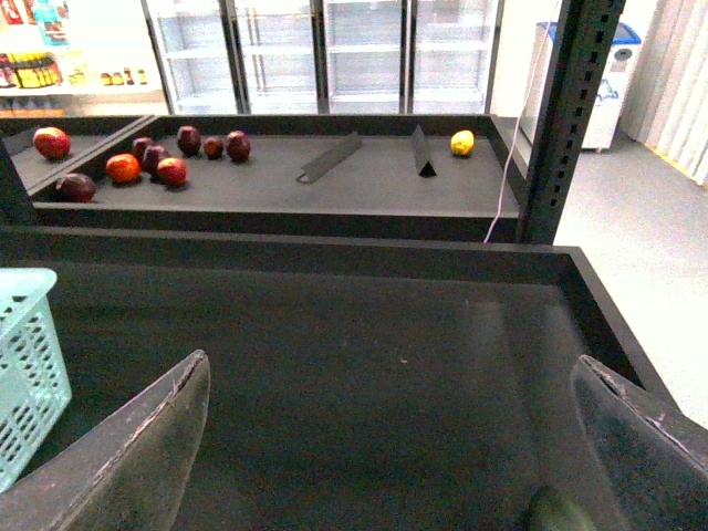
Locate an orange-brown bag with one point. no orange-brown bag in view
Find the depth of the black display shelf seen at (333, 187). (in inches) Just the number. 45.5
